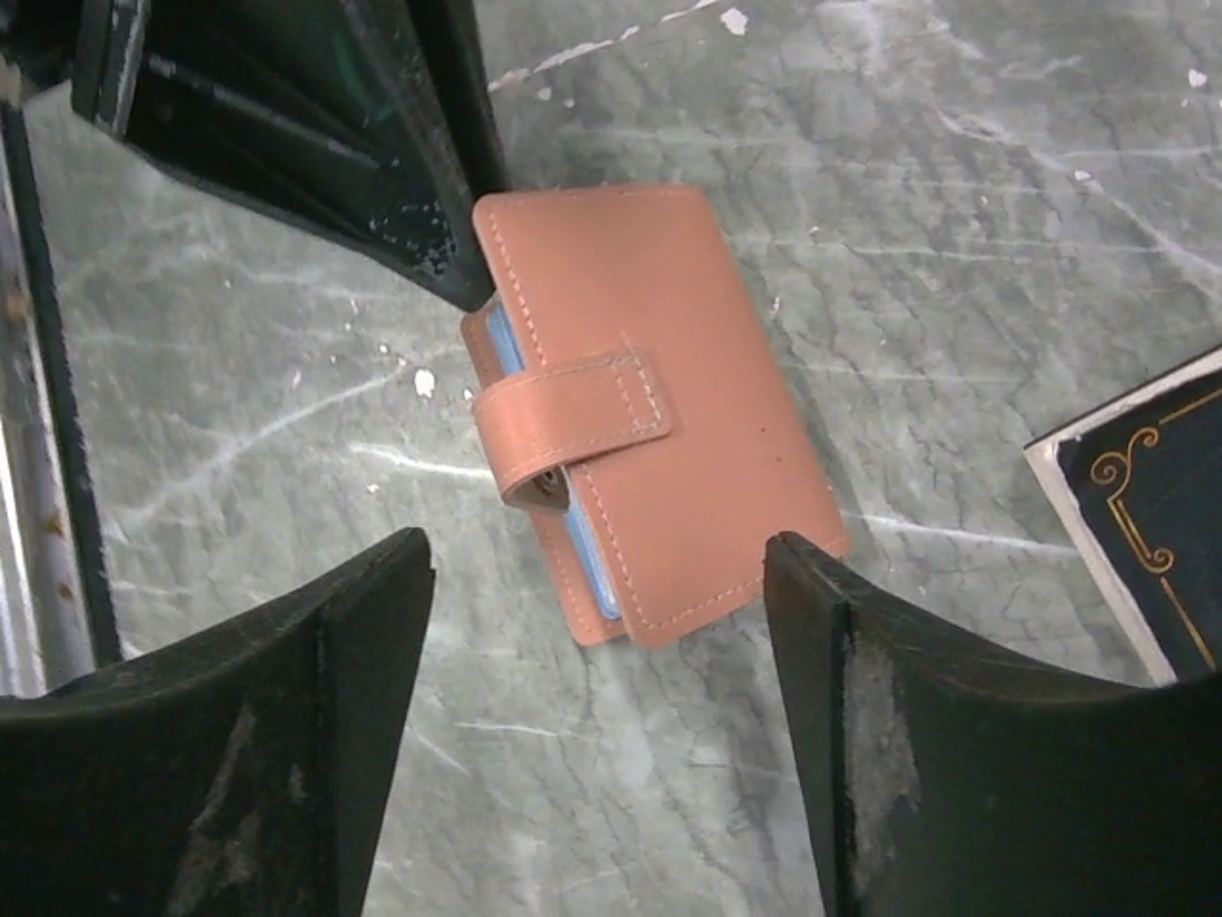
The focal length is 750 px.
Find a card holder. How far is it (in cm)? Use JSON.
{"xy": [652, 400], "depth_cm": 16.8}
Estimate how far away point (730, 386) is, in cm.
18.3
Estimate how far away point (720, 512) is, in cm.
17.0
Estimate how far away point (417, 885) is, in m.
0.231
